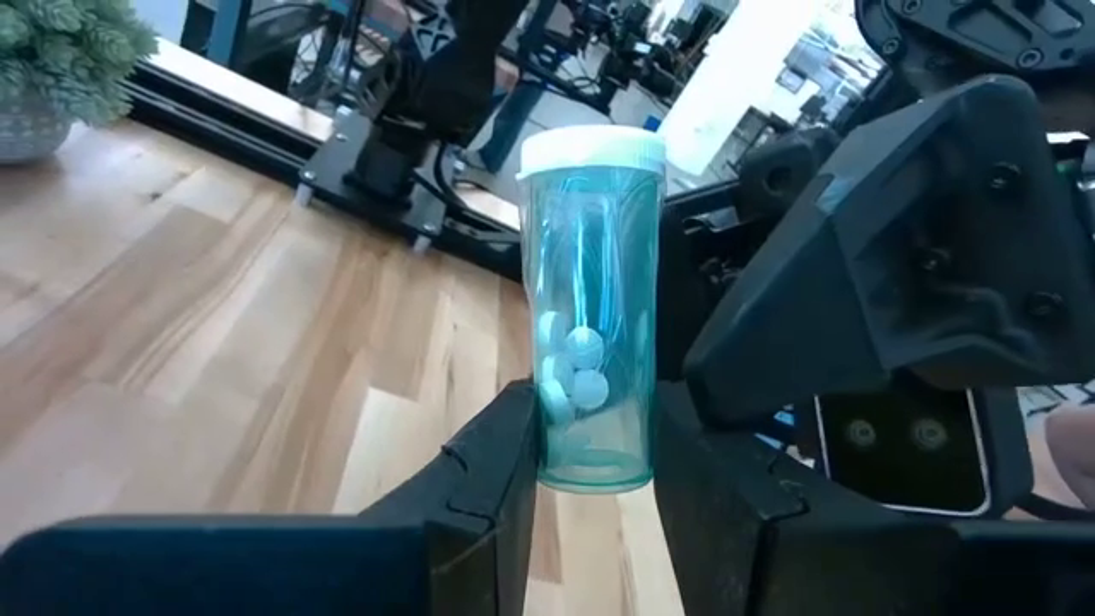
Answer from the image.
true width of the blue bottle at (594, 308) = 2.3 cm.
the blue bottle at (594, 308) end-to-end length = 6.6 cm.
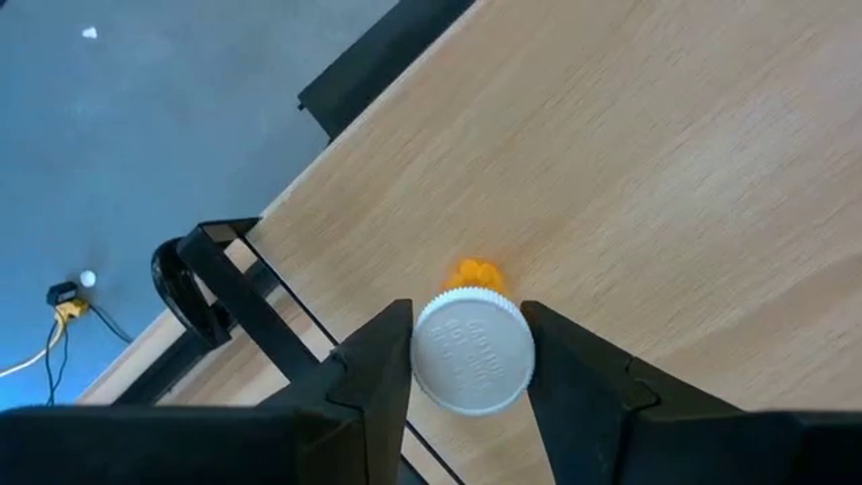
true width of the orange bottle at (470, 349) = 2.7 cm.
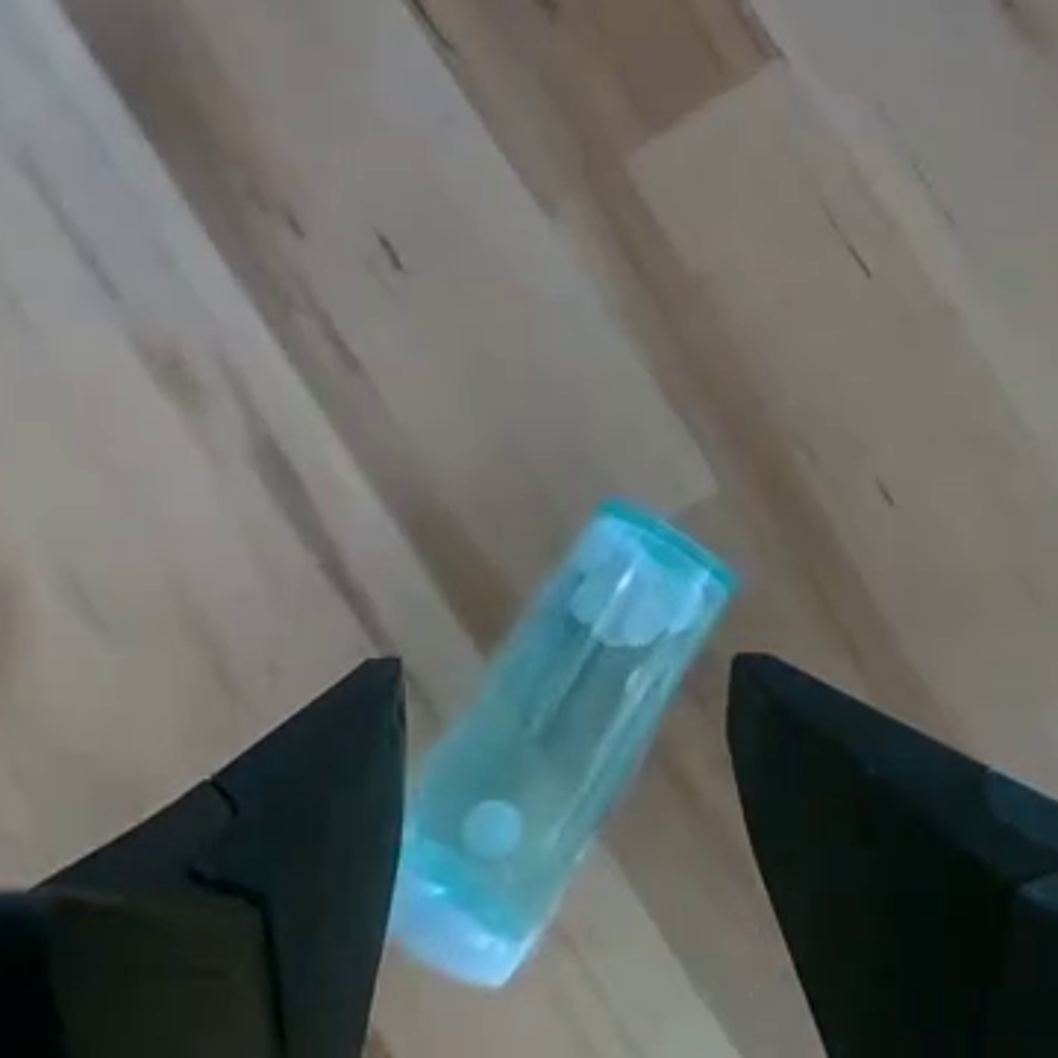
true width of the blue medicine bottle at (559, 756) = 2.3 cm.
